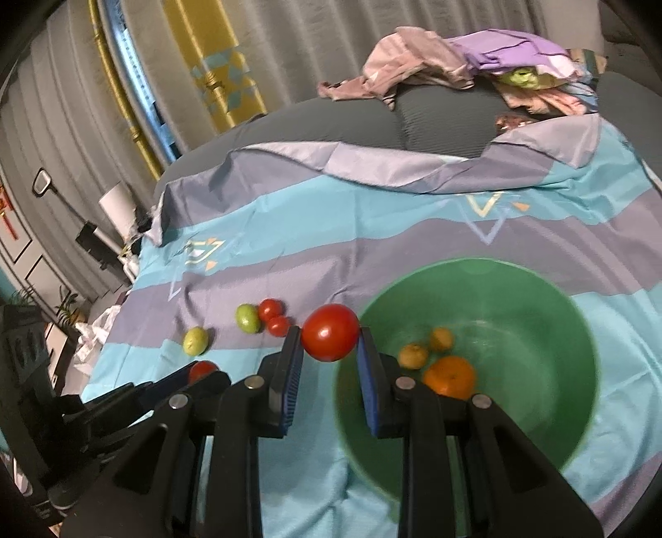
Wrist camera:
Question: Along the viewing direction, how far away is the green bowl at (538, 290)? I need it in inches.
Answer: Roughly 6.5 inches.

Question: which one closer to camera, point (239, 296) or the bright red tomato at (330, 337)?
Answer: The bright red tomato at (330, 337).

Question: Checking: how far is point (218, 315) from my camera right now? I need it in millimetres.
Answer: Roughly 359 millimetres.

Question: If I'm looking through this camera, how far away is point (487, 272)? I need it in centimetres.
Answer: Roughly 20.1 centimetres.

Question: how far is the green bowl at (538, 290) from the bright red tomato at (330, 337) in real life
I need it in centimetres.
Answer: Roughly 18.9 centimetres.

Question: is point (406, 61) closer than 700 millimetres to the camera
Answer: Yep.

